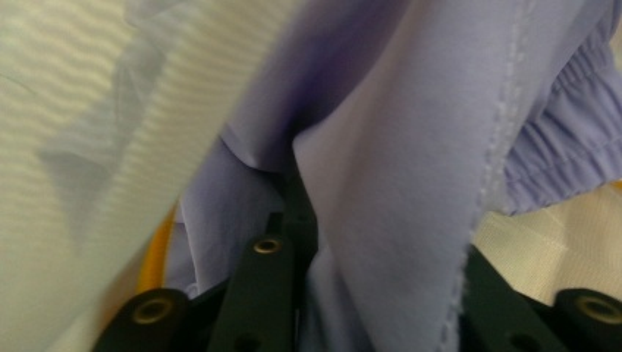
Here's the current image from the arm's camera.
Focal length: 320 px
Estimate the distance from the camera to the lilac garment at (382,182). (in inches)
2.4 inches

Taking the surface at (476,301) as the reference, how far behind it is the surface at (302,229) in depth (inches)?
0.9 inches

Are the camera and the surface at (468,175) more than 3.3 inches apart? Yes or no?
no

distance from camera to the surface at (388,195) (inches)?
2.4 inches

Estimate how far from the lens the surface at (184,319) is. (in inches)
2.3 inches

